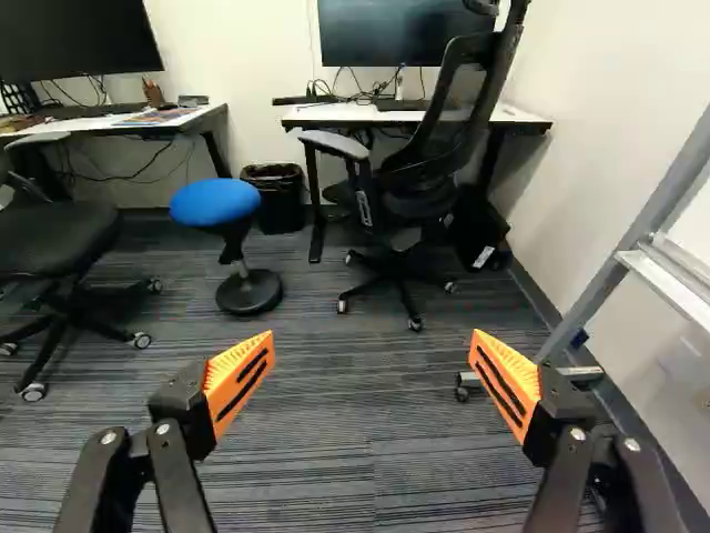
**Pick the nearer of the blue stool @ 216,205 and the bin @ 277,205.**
the blue stool

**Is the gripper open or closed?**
The gripper is open.

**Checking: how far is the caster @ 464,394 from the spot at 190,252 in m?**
about 1.76 meters

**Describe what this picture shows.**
An office with desks, monitors, chairs and a round-seated stool on a striped carpet, seen from behind a gripper with orange fingertips.

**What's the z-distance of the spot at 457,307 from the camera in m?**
about 1.36 meters

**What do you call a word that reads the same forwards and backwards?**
A palindrome

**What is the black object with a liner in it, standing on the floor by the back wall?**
A trash bin

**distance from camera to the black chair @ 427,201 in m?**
about 0.99 meters

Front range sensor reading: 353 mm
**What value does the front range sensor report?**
353 mm

